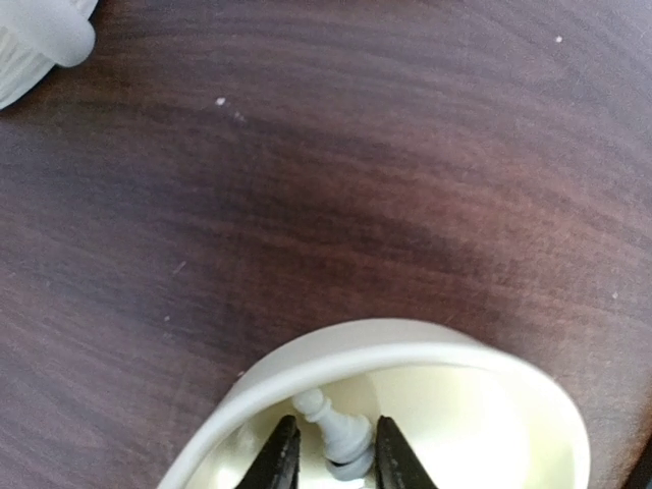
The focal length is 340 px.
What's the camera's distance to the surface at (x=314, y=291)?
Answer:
Approx. 106 mm.
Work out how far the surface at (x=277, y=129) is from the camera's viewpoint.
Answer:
Approx. 105 mm.
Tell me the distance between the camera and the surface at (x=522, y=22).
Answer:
Approx. 108 mm.
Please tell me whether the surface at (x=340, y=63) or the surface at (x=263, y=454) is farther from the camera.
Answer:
The surface at (x=340, y=63).
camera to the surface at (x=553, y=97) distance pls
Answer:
Approx. 109 mm.
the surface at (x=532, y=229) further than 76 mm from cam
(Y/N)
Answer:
Y.
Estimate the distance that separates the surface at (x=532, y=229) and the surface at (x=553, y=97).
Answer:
Approx. 57 mm.
